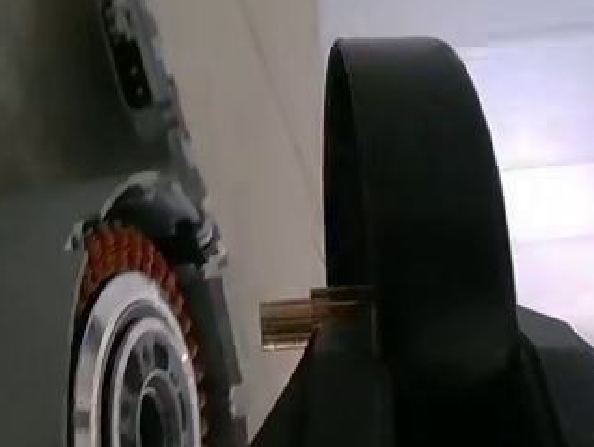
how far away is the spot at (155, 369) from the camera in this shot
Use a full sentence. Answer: From the lens, the spot at (155, 369) is about 14.0 centimetres away.
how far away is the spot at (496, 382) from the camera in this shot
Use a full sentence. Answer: From the lens, the spot at (496, 382) is about 7.2 centimetres away.
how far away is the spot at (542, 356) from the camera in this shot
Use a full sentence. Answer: From the lens, the spot at (542, 356) is about 7.0 centimetres away.
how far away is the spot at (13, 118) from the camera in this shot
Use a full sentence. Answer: From the lens, the spot at (13, 118) is about 14.7 centimetres away.
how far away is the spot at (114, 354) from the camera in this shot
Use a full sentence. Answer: From the lens, the spot at (114, 354) is about 12.3 centimetres away.
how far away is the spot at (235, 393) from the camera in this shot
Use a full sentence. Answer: From the lens, the spot at (235, 393) is about 17.9 centimetres away.
